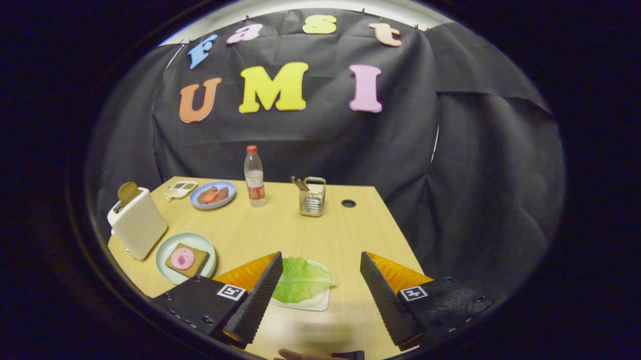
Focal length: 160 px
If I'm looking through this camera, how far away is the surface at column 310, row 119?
Approx. 71 cm
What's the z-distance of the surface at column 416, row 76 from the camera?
Approx. 56 cm
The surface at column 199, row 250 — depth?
Approx. 27 cm
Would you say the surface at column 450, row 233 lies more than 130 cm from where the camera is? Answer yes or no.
No
